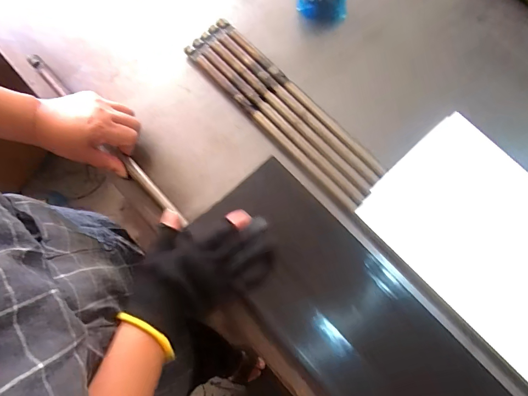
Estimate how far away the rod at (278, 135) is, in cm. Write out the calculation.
Endpoints: (191, 46), (357, 205)
Real size ≈ 32.9 cm
Size in pixels = sqrt((357 - 191)^2 + (205 - 46)^2) = 230 px
Focal length ≈ 340 px
Depth = focal length * real size / size in pixels = 340 * 32.9 / 230 = 48.6 cm
